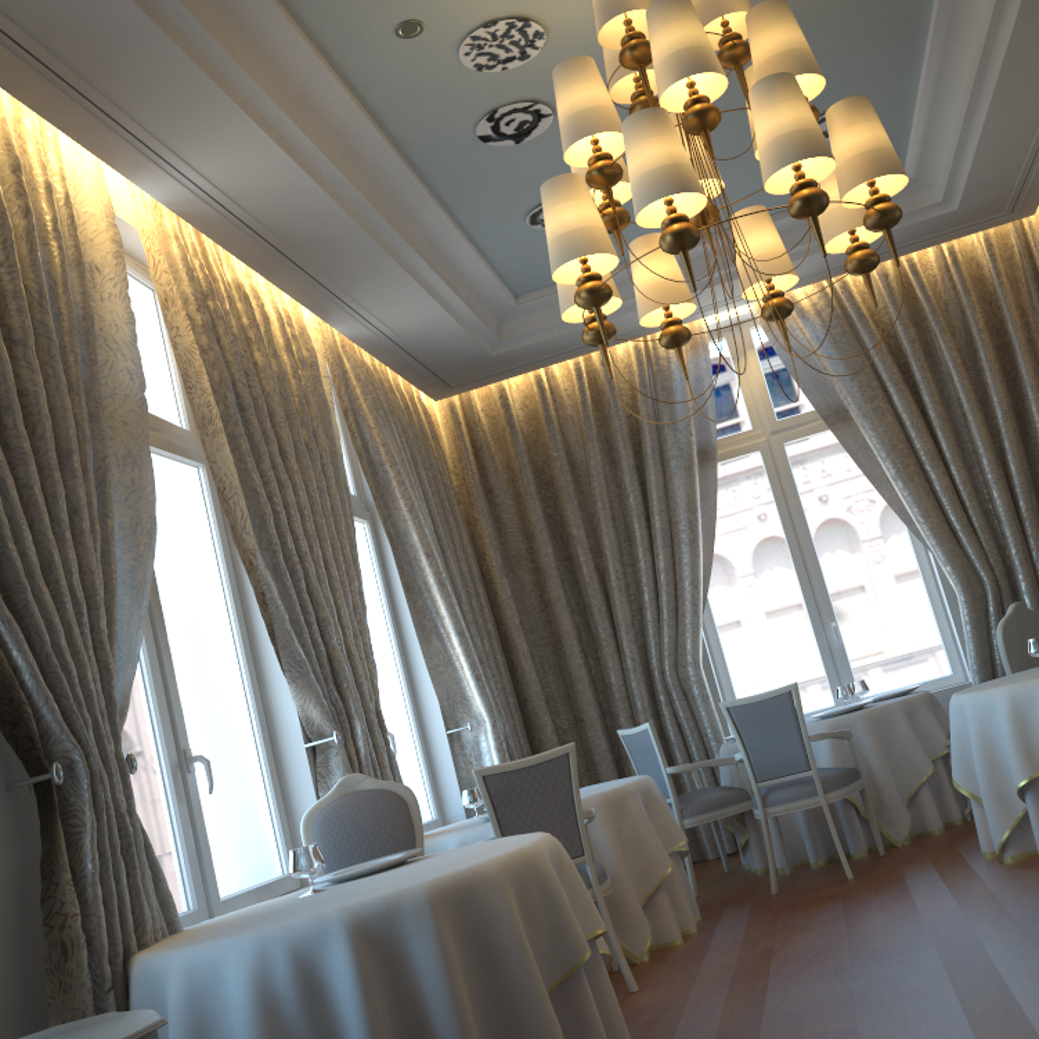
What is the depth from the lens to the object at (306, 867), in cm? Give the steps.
Edges: (306, 845), (306, 896)
Real size parallel to the image plane ~ 18.2 cm
Apparent size = 896 - 845 = 51 px
Focal length ~ 1230 px
Depth = focal length * real size / apparent size = 1230 * 18.2 / 51 = 438.9 cm
